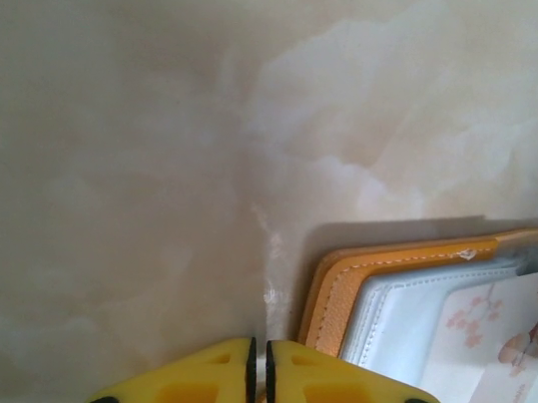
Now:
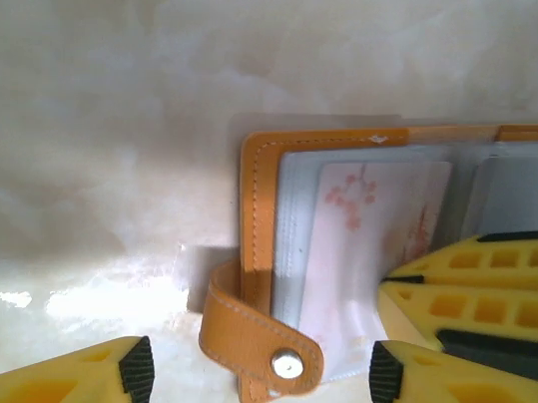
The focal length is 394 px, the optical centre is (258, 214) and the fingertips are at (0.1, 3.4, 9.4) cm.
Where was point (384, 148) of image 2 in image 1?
[474, 263]
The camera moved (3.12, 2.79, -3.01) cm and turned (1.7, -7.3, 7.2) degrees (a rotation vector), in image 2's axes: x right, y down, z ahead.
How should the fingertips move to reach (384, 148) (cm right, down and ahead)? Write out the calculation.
In image 1: (474, 263)
Lens distortion: small
Without the rotation = (474, 263) rotated by (-1.7, 7.3, -7.2) degrees = (551, 246)
Parallax in x = 551 - 384 = 167 px
Pixels from centre = 551 - 258 = 293 px
Depth = (focal length * move right - pixels from centre * move ahead) / parallax = (394 * 3.12 - 293 * (-3.01)) / 167 = (1229.28 - (-881.93)) / 167 = 2111.21 / 167 = 12.6 cm
Right of the camera = (x - centre x) * depth / focal length = (384 - 258) * 12.6 / 394 = 4.0 cm
Down from the camera = (y - centre y) * depth / focal length = (148 - 214) * 12.6 / 394 = -2.1 cm
Offset = (right, down, depth) - fingertips = (4.0, -2.1, 12.6) - (0.1, 3.4, 9.4) = (3.9, -5.5, 3.2) cm
Between the fingers? no
